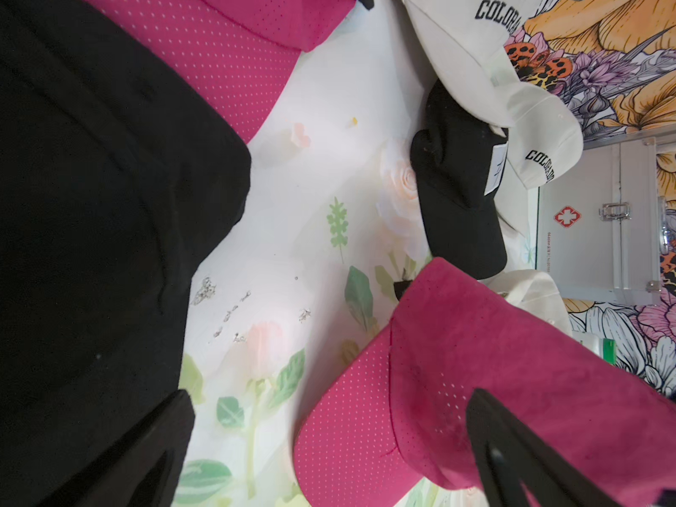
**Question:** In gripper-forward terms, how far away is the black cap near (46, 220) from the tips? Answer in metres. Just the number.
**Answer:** 0.040

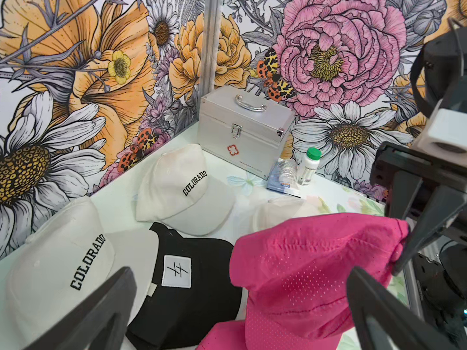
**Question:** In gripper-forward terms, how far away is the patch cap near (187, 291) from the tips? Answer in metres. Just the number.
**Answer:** 0.166

